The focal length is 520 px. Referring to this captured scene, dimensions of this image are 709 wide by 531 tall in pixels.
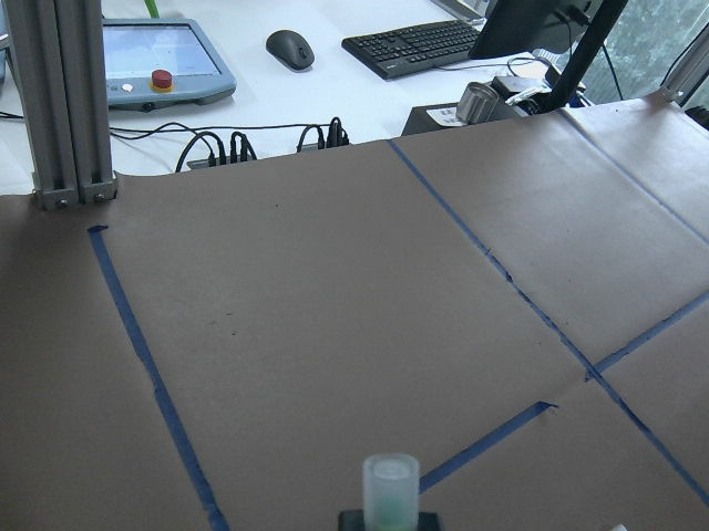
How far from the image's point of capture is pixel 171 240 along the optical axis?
1.641 ft

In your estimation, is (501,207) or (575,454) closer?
(575,454)

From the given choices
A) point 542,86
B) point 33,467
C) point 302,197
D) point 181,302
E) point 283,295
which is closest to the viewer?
point 33,467

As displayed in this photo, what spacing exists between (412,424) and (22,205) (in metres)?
0.408

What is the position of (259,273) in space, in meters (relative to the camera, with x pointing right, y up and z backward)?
(-0.093, -0.005, -0.505)

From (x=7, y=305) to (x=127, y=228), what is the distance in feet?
0.407

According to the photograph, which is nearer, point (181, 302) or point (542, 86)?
point (181, 302)

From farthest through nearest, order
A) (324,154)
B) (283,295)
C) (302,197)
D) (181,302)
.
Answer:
1. (324,154)
2. (302,197)
3. (283,295)
4. (181,302)

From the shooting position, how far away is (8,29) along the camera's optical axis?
35.8 cm

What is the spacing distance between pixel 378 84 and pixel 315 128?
0.325 meters

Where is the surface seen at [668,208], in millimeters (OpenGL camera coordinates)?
(503, 96, -825)

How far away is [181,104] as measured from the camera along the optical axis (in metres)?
0.813

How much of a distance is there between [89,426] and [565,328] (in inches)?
18.74

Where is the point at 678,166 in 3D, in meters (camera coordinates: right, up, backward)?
(0.592, 0.187, -0.940)

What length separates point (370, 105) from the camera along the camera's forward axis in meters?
0.974

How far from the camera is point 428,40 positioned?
3.918 ft

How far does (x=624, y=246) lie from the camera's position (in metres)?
0.717

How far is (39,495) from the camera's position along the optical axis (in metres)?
0.333

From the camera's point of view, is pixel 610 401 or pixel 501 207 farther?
pixel 501 207

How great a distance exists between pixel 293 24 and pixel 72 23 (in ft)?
2.651

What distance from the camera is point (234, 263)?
19.85 inches

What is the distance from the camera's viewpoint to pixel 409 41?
116.2 cm

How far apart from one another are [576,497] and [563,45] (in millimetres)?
950
